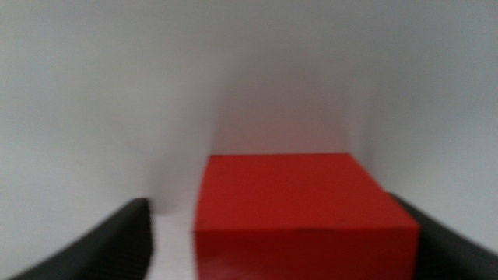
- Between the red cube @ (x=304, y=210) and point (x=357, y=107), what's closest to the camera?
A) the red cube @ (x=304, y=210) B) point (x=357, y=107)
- A
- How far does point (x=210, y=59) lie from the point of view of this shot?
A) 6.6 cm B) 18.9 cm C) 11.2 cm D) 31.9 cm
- C
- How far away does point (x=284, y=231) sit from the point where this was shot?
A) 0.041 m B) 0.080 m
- B
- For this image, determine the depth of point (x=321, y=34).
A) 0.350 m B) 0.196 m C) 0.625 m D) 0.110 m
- D
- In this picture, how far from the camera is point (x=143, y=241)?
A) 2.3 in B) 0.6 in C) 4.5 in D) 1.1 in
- C
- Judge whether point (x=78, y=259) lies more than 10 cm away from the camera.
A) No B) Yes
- A
